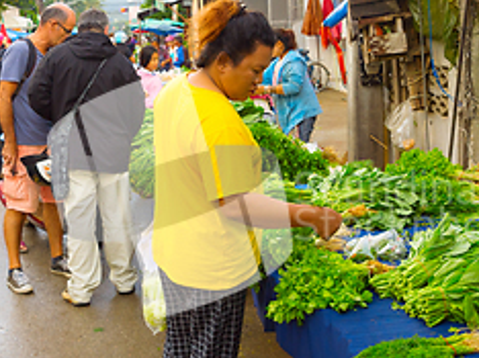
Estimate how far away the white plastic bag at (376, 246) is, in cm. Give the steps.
Endpoints: (346, 254), (405, 241)
Real size ≈ 30.9 cm
Size in pixels = √((405 − 346)² + (254 − 241)²) = 60 px
Focal length ≈ 670 px
Depth = focal length × real size ÷ size in pixels = 670 × 30.9 ÷ 60 = 345.1 cm
